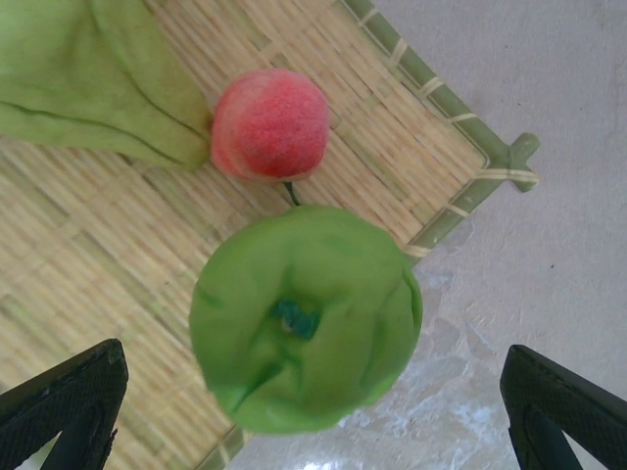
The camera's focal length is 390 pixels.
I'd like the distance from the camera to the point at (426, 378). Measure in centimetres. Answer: 18.0 centimetres
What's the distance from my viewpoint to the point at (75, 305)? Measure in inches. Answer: 5.6 inches
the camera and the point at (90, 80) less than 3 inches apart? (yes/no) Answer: no
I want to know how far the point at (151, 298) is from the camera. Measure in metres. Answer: 0.148 metres
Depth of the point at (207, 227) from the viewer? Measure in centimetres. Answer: 15.2 centimetres
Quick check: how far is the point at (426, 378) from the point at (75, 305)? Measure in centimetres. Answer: 15.2 centimetres
